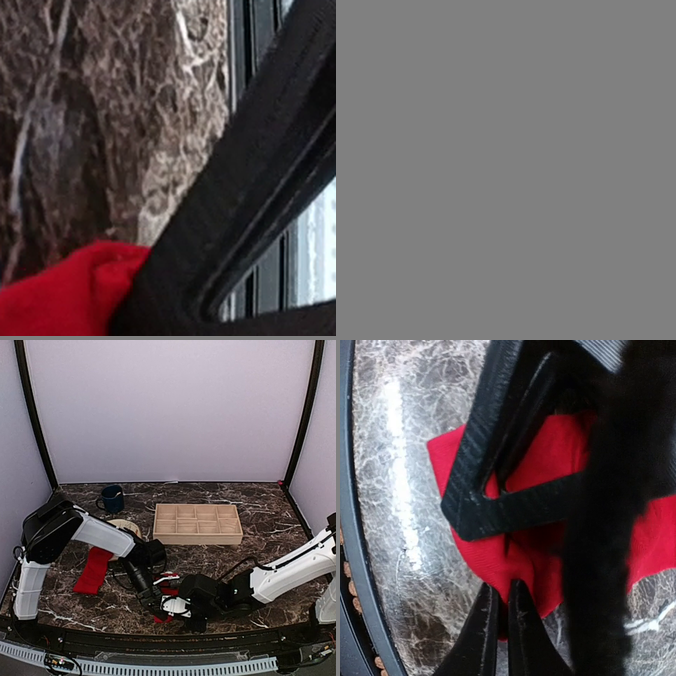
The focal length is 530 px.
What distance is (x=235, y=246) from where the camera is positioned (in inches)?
3.00

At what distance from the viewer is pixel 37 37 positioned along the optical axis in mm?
82

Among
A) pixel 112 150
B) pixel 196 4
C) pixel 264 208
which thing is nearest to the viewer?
pixel 264 208

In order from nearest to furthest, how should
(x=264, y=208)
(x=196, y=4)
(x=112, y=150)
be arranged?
1. (x=264, y=208)
2. (x=112, y=150)
3. (x=196, y=4)

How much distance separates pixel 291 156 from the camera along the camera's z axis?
76mm

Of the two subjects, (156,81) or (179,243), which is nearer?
(179,243)

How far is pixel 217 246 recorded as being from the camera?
0.247 ft

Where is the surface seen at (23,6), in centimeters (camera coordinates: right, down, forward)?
(-2.3, -2.6, 8.0)

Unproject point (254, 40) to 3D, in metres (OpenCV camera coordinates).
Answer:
(0.028, -0.043, 0.170)

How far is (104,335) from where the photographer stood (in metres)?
0.08

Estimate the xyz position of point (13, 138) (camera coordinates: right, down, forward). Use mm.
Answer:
(-23, -5, 76)

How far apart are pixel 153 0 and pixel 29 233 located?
64 millimetres

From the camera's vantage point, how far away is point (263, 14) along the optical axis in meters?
0.18

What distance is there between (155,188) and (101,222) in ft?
0.06

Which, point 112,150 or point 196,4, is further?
point 196,4

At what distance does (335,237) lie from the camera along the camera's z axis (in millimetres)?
229

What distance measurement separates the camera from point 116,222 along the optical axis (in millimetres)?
97

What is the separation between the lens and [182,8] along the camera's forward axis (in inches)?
5.02

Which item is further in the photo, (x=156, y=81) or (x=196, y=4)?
(x=196, y=4)

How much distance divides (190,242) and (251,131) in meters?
0.02

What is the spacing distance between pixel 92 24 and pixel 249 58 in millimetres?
81

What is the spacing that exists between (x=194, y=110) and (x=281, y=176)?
5.5 centimetres

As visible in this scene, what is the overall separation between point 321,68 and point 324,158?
15 mm
